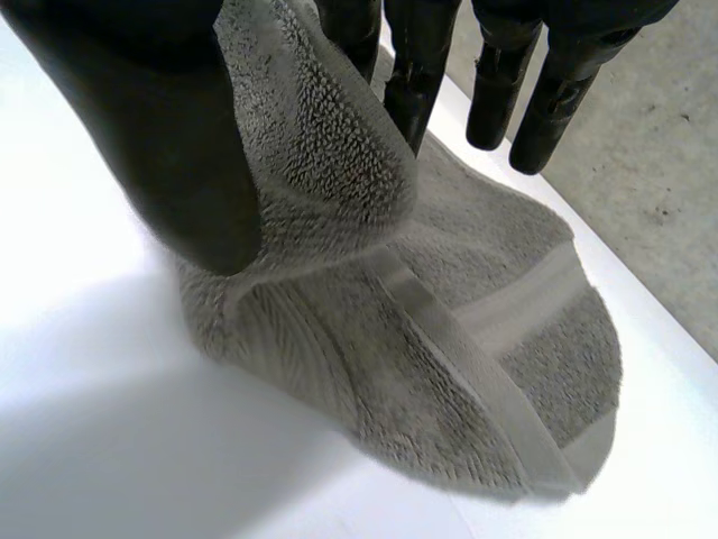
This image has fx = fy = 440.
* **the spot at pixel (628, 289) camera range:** 53.3 centimeters
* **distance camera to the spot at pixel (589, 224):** 62.0 centimeters
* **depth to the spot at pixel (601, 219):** 61.2 centimeters
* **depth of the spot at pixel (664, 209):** 56.2 centimeters
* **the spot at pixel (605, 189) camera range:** 60.6 centimeters
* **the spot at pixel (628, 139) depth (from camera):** 58.2 centimeters
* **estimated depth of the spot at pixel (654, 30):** 55.4 centimeters
